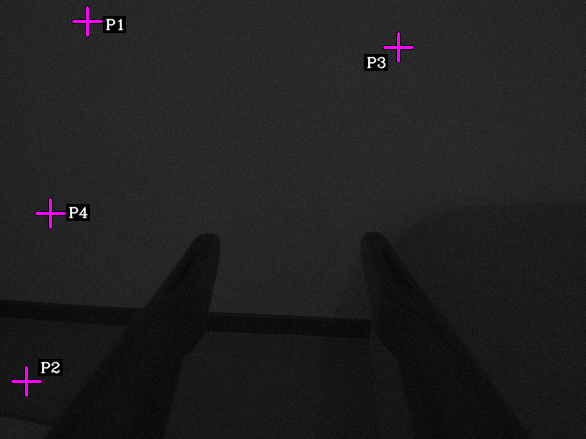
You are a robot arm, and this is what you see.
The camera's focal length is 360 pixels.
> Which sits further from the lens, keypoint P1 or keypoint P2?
Keypoint P2
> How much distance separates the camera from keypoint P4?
59.7 cm
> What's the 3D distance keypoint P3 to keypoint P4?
58.6 cm
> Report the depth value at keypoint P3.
40.3 cm
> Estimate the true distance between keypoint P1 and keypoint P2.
61.2 cm
